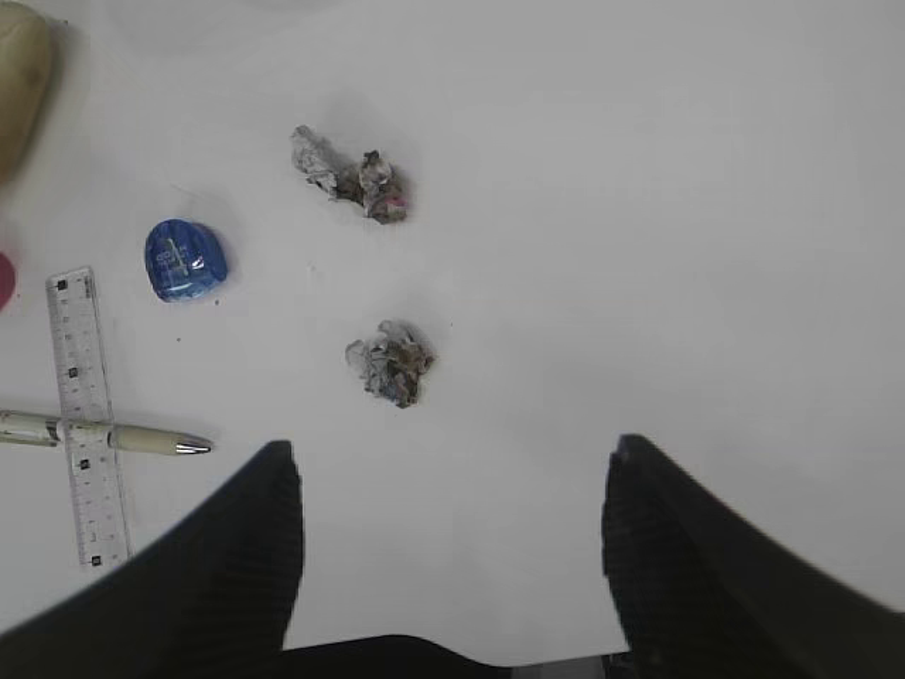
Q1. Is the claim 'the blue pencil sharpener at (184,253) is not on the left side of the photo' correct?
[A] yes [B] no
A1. B

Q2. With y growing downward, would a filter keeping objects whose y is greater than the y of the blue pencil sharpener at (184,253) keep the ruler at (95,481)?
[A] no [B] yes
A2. B

